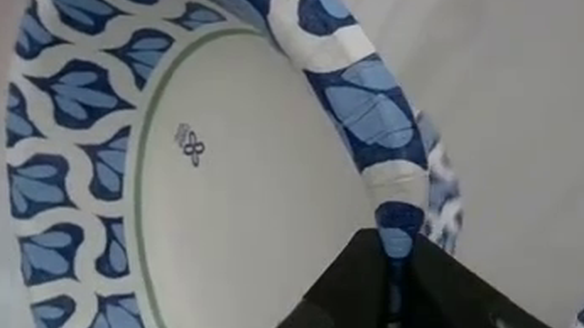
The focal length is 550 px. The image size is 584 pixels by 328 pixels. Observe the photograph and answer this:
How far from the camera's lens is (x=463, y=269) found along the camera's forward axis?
3.29 inches

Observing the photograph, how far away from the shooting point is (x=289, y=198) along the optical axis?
154 mm

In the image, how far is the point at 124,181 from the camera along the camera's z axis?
186mm

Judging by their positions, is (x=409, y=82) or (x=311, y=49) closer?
(x=311, y=49)

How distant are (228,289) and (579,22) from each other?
0.400 m

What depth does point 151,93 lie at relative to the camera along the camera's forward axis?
0.178 meters

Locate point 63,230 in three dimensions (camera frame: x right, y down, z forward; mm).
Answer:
(-73, 22, 183)

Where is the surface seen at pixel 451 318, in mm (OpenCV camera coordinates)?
(20, 20, 68)

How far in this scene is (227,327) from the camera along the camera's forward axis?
17.2cm

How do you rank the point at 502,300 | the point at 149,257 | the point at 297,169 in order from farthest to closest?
the point at 149,257
the point at 297,169
the point at 502,300

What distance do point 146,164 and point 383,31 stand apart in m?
0.265

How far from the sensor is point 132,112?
0.181m

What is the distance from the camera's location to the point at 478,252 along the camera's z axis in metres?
0.319

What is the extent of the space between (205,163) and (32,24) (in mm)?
63

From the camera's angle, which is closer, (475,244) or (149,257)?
(149,257)

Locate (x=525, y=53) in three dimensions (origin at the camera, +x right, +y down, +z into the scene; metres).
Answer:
(0.181, -0.086, 0.409)

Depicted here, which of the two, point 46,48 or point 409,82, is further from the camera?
point 409,82

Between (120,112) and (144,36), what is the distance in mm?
29

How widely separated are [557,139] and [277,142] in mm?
289

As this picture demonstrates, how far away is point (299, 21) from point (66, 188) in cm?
11.7

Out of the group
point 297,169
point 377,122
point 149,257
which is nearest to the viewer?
point 377,122

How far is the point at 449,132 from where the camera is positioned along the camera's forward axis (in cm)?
36.1

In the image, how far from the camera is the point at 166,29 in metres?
0.162
